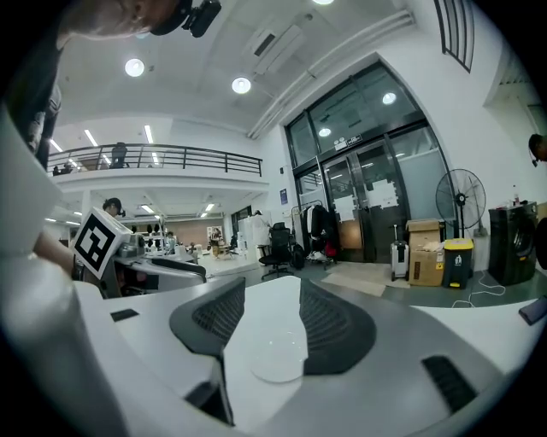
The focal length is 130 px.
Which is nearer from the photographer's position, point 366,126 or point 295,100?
point 366,126

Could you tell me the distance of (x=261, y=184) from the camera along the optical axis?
174.49 inches

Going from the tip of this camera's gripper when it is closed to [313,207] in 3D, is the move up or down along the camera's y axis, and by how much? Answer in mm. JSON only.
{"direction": "up", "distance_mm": 228}

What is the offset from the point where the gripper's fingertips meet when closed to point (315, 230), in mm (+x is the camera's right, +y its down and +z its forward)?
(940, 253, 2557)

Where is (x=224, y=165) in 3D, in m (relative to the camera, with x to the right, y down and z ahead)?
(-1.567, -1.667, 3.944)

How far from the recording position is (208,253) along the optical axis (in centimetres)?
553.3

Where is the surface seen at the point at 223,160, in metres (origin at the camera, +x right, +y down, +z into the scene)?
(-1.608, -1.850, 3.937)

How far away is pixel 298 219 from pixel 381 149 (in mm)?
2651

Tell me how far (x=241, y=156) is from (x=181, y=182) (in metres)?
2.17

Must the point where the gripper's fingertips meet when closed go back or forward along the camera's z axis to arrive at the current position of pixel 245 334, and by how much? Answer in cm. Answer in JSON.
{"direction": "forward", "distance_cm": 19.4}

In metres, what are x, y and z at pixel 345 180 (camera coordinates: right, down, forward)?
(1.682, -0.807, 2.662)

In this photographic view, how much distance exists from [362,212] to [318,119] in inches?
113.61

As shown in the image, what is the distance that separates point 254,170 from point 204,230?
3.73 m

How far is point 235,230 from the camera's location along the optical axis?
6094 mm

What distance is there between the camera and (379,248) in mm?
2142

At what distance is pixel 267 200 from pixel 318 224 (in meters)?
2.36

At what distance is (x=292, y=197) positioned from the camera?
3.69m

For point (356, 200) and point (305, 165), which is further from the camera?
point (305, 165)

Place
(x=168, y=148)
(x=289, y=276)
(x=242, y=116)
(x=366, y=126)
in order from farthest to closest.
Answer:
1. (x=242, y=116)
2. (x=168, y=148)
3. (x=366, y=126)
4. (x=289, y=276)

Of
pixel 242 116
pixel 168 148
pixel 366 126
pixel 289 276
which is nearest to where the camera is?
pixel 289 276

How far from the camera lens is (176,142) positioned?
10.047ft

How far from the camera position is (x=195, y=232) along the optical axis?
5512mm

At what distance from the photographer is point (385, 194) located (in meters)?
2.02

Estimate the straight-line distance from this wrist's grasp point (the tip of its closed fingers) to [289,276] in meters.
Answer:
0.69

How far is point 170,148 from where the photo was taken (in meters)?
2.99

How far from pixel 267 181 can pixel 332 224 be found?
2.72 m

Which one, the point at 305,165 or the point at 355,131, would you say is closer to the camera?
the point at 355,131
